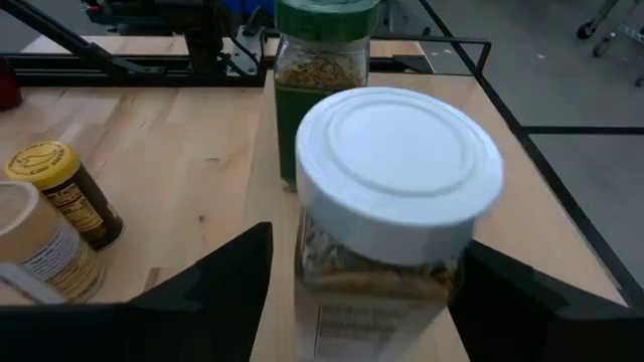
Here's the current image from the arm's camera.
> Seen from the camera, is the motion right or left when the hand shifts sideways from where the white cap near (400,162) is to where the yellow-lidded jar near (45,165) is?
left
> Trading the positions of the yellow-lidded jar near (45,165) and the white cap near (400,162), which of them, the yellow-lidded jar near (45,165) or the white cap near (400,162), moves to the left?
the white cap
